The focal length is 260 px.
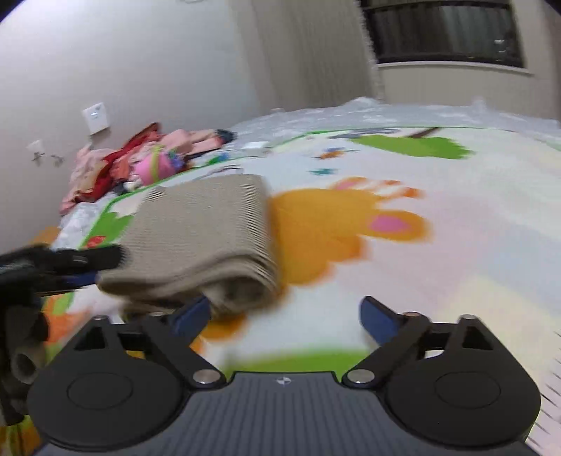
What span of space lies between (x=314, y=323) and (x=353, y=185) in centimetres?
21.7

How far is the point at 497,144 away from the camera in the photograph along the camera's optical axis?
14.10 inches

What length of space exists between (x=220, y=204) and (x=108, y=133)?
140.0 centimetres

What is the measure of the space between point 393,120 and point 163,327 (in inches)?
32.28

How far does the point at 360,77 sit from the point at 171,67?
1.428 m

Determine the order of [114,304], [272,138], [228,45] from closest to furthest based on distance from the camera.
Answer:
1. [114,304]
2. [272,138]
3. [228,45]

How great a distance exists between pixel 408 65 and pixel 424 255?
2073 millimetres

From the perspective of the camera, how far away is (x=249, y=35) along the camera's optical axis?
154.7 cm

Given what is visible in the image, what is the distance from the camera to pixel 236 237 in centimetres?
19.2

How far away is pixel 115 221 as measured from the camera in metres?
0.483

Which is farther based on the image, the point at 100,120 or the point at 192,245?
the point at 100,120

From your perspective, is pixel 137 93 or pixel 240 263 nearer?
pixel 240 263

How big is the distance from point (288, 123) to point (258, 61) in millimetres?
1132

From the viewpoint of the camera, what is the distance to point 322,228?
261mm

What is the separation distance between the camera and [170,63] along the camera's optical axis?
1258 millimetres

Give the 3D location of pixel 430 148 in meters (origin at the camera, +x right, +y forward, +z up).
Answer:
(0.269, 0.408, 0.165)

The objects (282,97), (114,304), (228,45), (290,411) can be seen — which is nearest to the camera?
(290,411)

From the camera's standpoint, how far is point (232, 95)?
1627mm

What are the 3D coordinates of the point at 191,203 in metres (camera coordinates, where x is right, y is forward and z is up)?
(-0.094, 0.251, 0.035)

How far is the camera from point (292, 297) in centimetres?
19.5

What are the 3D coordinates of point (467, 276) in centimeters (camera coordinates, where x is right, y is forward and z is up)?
(14.0, 16.1, -2.9)

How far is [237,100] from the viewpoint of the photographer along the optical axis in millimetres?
1671

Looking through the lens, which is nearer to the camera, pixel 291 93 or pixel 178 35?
pixel 178 35
